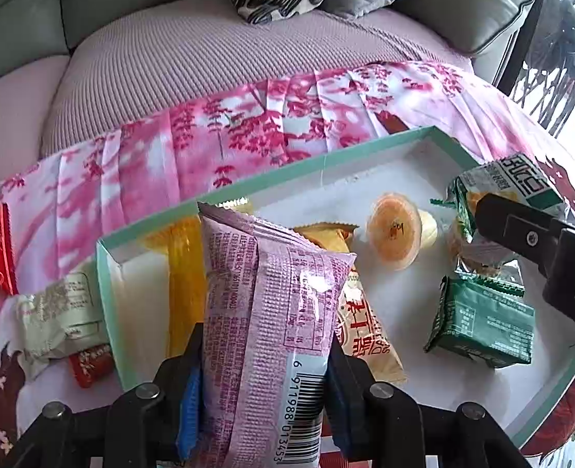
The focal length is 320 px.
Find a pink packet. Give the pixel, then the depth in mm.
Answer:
[269, 351], 87 mm

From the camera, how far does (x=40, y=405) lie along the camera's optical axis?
0.449 feet

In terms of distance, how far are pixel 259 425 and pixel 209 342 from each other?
3.0cm

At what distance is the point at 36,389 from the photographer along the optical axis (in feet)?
0.47

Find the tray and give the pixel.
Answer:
(210, 198)

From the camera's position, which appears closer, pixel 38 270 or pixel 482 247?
pixel 482 247

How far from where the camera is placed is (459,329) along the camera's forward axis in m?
0.15

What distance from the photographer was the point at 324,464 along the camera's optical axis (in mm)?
116

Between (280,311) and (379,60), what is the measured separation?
0.43 m

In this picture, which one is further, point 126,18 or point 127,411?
point 126,18

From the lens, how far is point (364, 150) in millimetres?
237

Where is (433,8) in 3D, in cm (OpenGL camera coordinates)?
(31.1, 46.5, -48.0)

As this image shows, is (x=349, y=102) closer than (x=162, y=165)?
No

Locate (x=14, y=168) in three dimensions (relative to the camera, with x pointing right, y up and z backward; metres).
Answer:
(-0.364, 0.096, -0.302)

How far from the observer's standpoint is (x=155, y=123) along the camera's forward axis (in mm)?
285

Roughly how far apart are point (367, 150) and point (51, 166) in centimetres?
30.9

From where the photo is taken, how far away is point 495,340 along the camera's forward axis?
0.15 meters

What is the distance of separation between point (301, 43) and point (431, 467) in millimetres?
491

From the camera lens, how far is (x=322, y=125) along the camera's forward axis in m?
0.29
